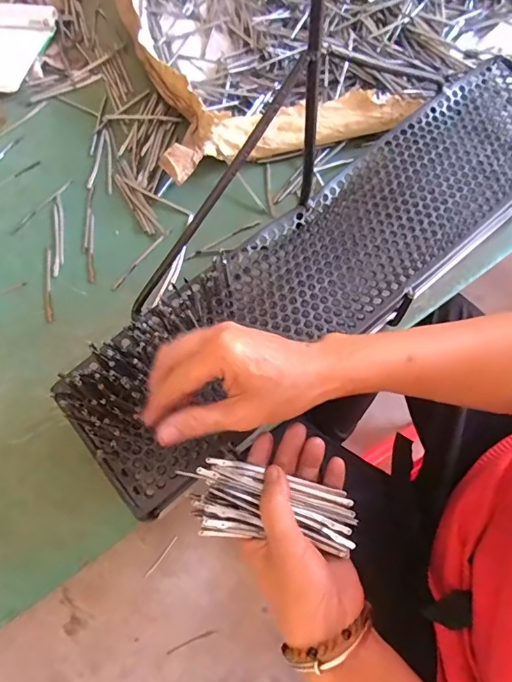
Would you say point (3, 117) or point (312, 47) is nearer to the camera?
point (312, 47)

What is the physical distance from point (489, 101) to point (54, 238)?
1.729 ft

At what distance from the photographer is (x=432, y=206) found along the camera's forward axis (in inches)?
17.79

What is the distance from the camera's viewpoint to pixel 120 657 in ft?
3.009

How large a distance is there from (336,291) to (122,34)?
565 millimetres

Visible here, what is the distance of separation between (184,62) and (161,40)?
0.185 feet

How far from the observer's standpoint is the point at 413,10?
62.3 cm

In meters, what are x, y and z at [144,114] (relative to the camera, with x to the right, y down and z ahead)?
(-0.155, -0.317, 0.626)

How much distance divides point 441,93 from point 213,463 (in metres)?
0.463

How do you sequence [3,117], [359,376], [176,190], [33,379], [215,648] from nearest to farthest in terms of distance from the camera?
1. [359,376]
2. [33,379]
3. [176,190]
4. [3,117]
5. [215,648]

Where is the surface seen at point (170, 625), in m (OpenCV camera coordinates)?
(-0.177, 0.589, 0.927)

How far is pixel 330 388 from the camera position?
0.304m

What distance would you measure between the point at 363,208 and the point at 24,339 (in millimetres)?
398

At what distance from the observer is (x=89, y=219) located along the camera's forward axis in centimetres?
56.2

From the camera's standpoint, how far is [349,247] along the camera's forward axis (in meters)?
0.440

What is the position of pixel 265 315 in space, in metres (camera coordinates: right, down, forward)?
(0.009, -0.023, 0.409)

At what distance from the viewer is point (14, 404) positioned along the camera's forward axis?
48.0cm

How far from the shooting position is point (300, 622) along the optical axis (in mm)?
275

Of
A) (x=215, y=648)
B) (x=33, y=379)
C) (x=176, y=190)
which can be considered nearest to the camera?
(x=33, y=379)

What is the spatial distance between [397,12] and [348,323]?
0.503 m

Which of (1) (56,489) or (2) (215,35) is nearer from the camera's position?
(1) (56,489)

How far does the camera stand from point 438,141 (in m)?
0.480
